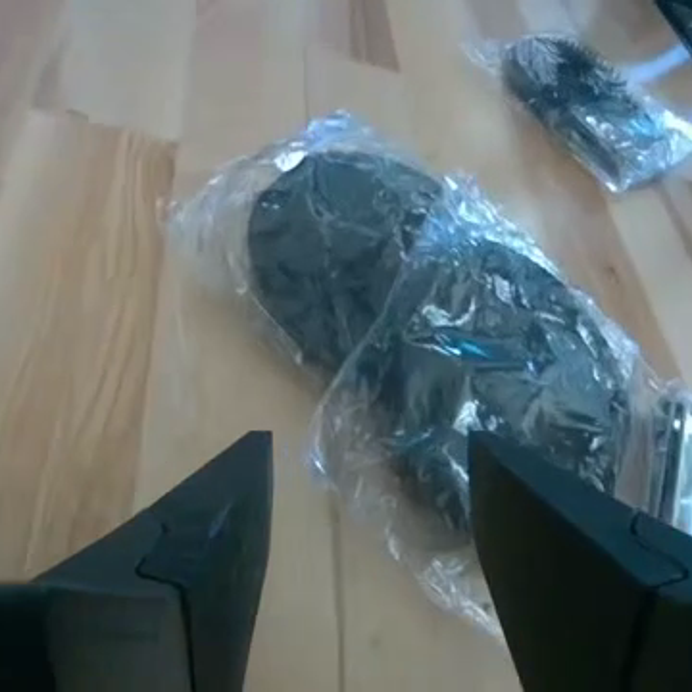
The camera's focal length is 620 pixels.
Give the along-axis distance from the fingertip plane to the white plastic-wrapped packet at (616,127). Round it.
21 centimeters

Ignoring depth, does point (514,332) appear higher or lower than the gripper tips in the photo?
Higher

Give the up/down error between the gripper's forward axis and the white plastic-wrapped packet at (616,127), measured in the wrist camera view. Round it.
6 centimeters up

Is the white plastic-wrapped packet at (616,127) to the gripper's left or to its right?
Right

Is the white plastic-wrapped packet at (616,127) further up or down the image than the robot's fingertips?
Up

